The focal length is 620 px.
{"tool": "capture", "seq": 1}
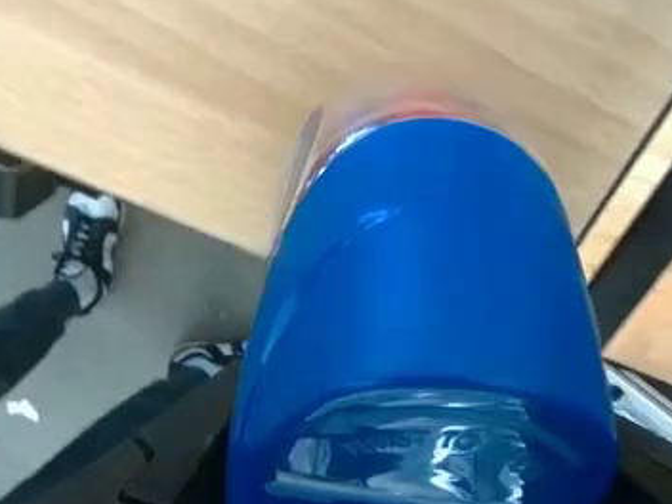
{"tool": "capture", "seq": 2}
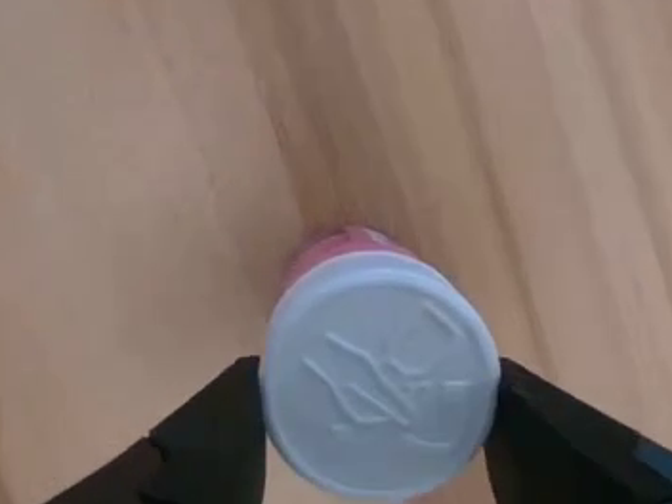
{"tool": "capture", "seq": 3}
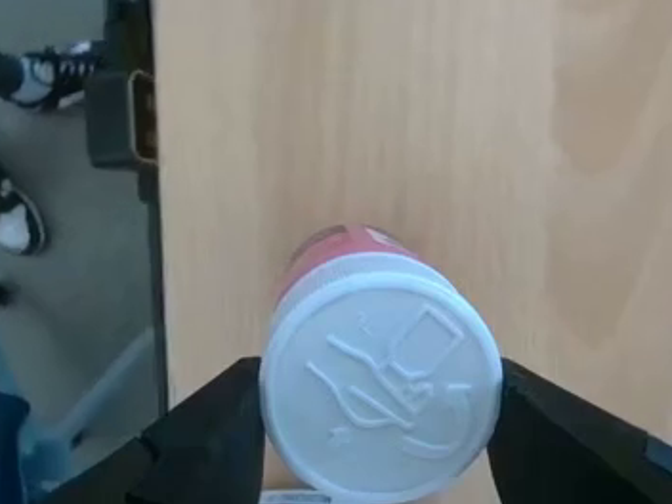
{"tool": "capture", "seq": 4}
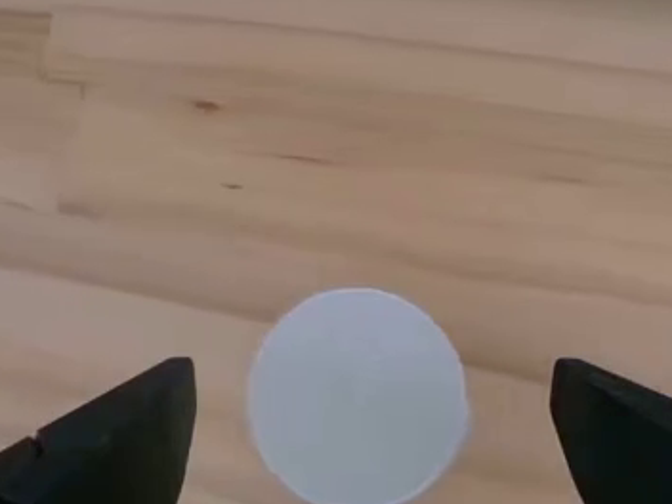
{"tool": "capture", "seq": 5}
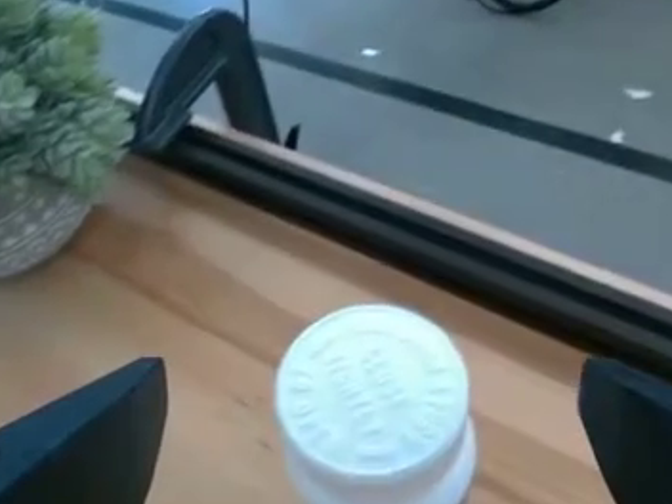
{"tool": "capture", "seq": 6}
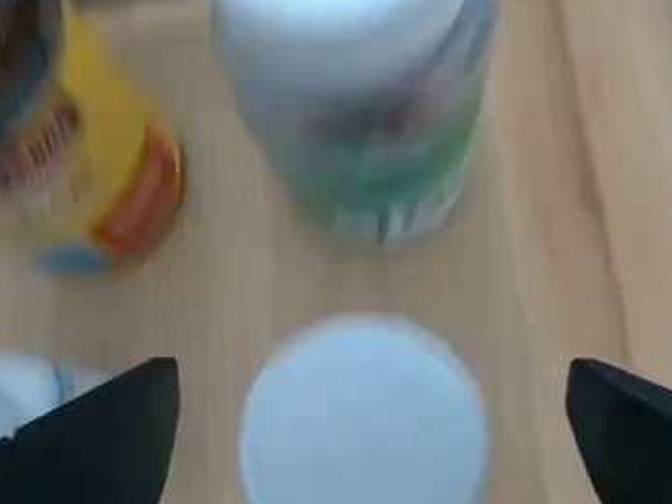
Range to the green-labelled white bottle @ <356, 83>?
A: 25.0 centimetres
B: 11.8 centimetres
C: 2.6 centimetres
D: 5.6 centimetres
B
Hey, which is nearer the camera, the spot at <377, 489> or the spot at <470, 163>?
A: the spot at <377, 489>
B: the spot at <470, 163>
A
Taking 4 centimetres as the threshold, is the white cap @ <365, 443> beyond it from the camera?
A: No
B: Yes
B
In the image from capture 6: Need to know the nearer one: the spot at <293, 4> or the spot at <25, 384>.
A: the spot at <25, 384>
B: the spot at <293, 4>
B
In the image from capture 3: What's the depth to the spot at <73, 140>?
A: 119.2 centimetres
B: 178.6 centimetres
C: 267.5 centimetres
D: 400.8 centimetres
A
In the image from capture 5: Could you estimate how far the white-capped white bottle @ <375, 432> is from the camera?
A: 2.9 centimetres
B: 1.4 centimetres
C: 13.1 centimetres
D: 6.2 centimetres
C
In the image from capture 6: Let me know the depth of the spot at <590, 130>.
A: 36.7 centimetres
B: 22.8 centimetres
A
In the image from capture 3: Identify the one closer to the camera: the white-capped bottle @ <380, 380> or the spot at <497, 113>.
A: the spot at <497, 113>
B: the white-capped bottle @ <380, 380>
B
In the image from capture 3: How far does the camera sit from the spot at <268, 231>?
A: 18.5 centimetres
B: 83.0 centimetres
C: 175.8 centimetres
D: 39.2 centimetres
A
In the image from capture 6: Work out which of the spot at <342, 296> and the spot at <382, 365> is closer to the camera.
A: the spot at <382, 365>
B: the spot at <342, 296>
A
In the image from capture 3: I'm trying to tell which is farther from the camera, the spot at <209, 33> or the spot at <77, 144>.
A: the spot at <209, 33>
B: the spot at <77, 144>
B
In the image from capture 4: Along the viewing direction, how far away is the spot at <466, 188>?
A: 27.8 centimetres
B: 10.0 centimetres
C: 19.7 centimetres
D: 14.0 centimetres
C
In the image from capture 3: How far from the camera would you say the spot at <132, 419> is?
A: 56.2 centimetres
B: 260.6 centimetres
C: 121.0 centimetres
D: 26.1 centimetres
C
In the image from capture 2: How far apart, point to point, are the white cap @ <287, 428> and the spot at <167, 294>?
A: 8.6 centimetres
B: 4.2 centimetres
A
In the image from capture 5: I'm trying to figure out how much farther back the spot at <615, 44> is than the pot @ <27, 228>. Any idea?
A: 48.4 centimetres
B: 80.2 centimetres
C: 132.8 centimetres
C
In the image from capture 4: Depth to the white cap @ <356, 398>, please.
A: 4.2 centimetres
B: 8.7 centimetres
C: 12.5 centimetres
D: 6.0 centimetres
C
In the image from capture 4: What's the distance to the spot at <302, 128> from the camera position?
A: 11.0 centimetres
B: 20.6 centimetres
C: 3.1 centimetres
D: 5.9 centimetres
B
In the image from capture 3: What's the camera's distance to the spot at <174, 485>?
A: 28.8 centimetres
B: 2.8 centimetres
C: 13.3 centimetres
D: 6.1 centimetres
D
